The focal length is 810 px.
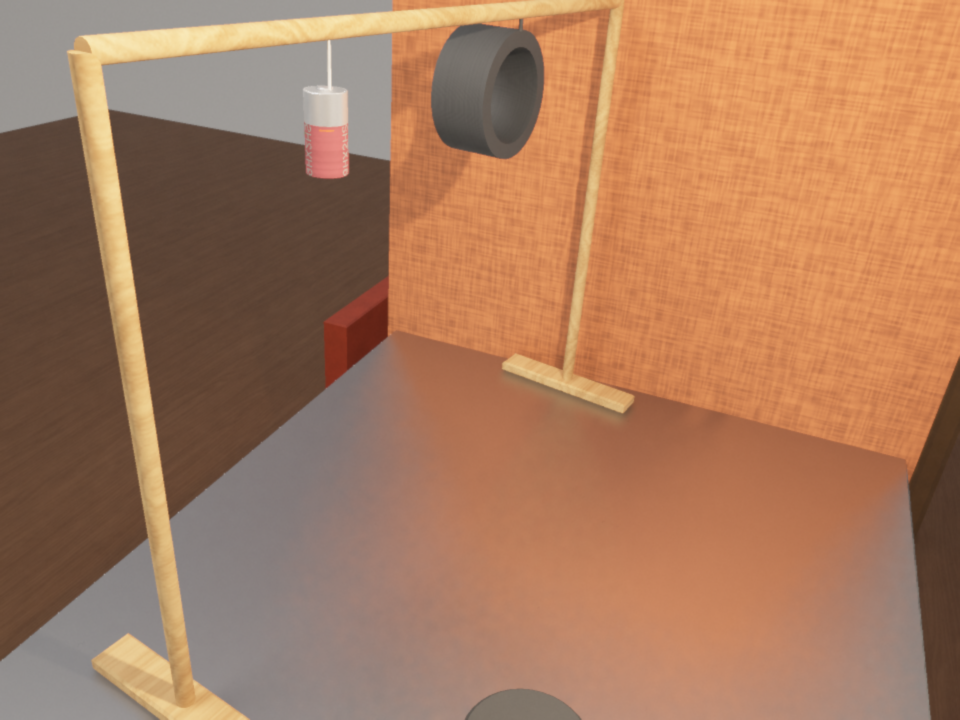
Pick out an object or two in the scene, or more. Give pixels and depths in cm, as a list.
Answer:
- battery [326, 131]: 48.1 cm

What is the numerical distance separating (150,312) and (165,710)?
2.743 metres

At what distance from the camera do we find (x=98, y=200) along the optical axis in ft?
1.222

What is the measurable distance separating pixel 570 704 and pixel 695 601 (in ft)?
0.510

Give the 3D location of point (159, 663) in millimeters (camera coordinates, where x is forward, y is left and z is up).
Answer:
(568, 223, -212)

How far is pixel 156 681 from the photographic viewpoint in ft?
1.820

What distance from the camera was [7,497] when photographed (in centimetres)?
208.2

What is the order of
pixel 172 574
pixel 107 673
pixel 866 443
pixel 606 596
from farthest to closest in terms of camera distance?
pixel 866 443 > pixel 606 596 > pixel 107 673 > pixel 172 574

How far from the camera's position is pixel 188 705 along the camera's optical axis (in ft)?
1.766

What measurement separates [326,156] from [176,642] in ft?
1.033

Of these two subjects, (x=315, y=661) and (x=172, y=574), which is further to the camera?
(x=315, y=661)

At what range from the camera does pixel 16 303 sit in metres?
3.038

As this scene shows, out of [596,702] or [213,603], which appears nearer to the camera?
[596,702]

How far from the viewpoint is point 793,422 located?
90.9cm

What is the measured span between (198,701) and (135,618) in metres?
0.109

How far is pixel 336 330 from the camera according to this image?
6.427ft

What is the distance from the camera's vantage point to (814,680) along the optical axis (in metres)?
0.608

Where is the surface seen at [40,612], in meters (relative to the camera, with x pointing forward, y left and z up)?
(1.761, 0.950, -0.546)
